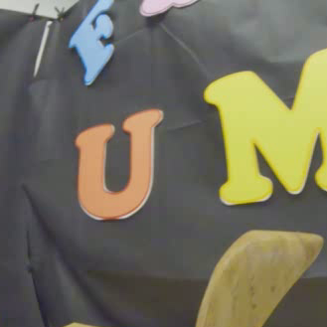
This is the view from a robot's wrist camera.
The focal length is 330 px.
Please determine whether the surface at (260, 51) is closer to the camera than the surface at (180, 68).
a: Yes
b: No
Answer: a
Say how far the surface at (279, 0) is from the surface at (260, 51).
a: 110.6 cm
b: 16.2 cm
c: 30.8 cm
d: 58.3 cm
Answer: b
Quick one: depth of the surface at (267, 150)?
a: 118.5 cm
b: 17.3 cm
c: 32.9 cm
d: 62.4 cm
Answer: d
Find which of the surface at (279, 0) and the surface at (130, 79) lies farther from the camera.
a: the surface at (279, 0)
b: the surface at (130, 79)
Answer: b
